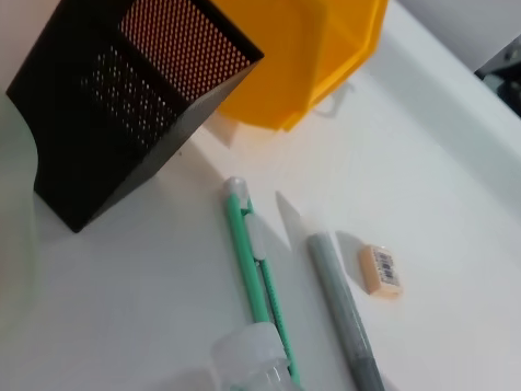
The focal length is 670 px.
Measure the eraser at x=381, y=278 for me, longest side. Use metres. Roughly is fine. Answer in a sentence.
It measures roughly 0.03 metres.
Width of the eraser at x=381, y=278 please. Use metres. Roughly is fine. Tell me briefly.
0.02 metres wide.
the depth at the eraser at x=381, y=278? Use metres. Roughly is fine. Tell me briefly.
Maybe 0.43 metres.
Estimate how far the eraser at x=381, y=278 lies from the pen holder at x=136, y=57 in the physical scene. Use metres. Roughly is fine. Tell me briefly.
~0.24 metres
